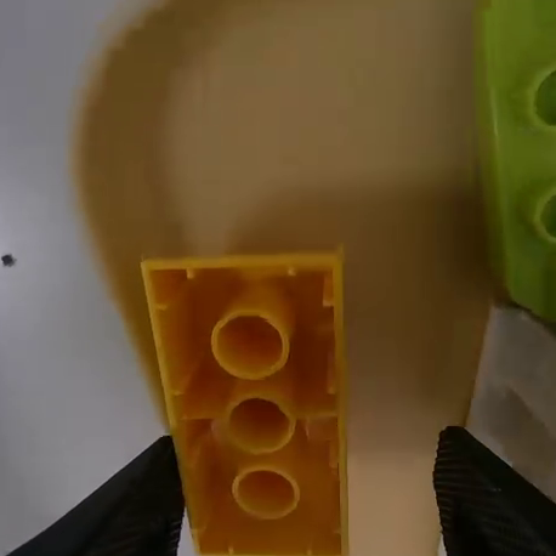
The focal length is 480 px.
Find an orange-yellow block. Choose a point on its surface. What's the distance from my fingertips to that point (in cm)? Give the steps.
Where the fingertips would meet: pixel (311, 458), depth ≈ 9.5 cm
Orange-yellow block: pixel (248, 329), depth ≈ 9.0 cm
Forward = object depth - fingertip depth = 9.0 - 9.5 = -0.5 cm
Right of the fingertips ≈ -1.2 cm
Down from the fingertips ≈ -2.6 cm
Straight-line distance = √(forward² + right² + down²) = √((-0.5)² + (-1.2)² + (-2.6)²) = 2.9 cm
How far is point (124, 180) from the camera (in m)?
0.100
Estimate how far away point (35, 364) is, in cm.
11.8
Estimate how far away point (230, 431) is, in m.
0.089
